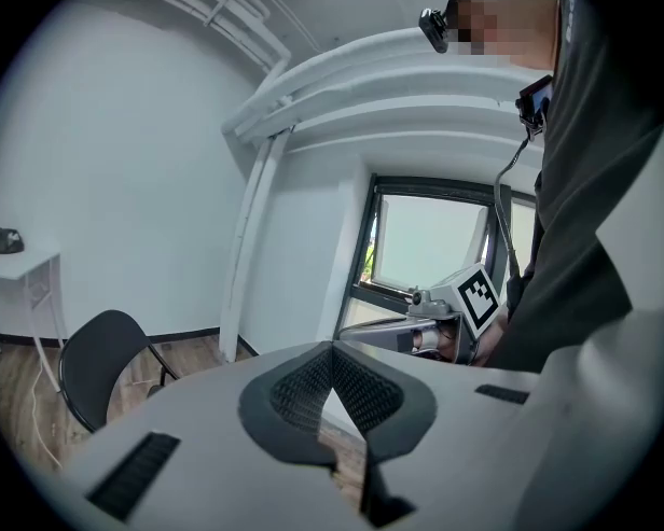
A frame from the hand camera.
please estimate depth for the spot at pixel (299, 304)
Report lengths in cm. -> 113.0
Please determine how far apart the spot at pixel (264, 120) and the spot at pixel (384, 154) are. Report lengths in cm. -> 97.8
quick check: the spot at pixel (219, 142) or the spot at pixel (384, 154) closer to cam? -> spot at pixel (384, 154)
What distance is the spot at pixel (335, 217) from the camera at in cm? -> 101.7
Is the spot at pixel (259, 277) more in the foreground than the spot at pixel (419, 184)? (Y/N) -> N
